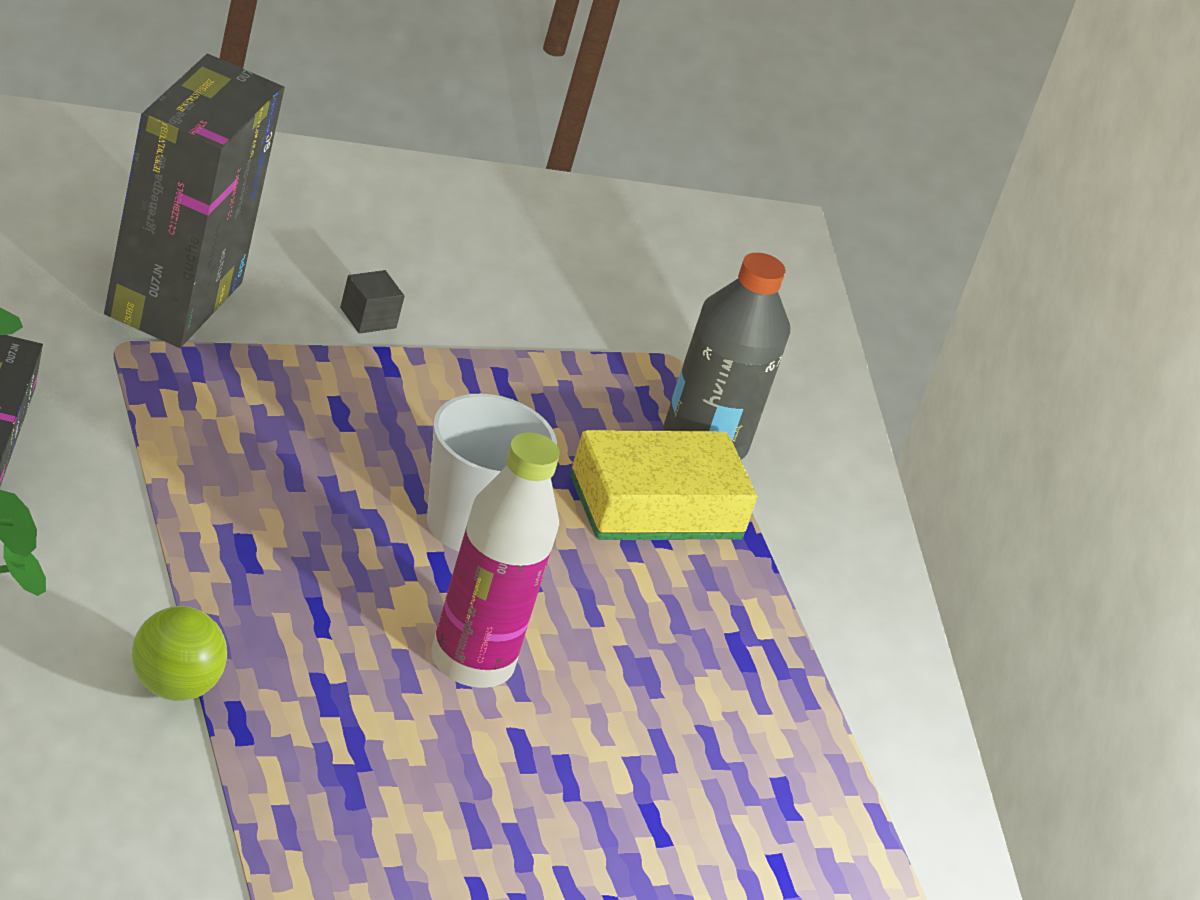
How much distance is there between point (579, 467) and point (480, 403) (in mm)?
103

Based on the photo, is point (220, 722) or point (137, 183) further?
point (137, 183)

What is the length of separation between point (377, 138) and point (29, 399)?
165.2 cm

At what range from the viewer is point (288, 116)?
147.47 inches

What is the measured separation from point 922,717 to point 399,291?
0.485m

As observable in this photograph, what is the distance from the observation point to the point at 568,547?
216.7 cm

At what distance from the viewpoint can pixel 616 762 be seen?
2.017m

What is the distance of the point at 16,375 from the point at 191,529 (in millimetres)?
154

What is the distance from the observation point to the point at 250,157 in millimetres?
2198

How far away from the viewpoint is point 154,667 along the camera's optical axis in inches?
76.01

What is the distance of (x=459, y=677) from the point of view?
203.6cm

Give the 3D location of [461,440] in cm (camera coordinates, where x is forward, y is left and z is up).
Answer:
(215.0, 9.1, 0.6)

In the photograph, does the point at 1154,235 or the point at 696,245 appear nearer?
the point at 1154,235

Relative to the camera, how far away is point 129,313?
2230 millimetres

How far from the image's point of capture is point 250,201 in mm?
2241

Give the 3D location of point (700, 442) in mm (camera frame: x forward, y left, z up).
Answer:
(2226, -69, 5)

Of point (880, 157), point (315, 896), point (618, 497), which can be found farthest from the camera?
point (880, 157)
